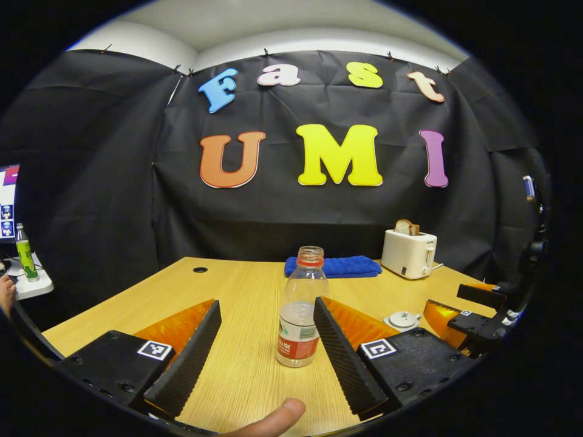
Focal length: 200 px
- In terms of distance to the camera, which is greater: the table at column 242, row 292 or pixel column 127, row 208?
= pixel column 127, row 208
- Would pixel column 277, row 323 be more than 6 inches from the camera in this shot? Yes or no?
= Yes.
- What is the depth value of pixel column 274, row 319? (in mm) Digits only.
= 345
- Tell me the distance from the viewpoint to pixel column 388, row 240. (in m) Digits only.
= 0.650
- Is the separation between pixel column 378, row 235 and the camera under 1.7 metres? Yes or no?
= Yes.
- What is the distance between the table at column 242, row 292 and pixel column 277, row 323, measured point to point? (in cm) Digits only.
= 16.6
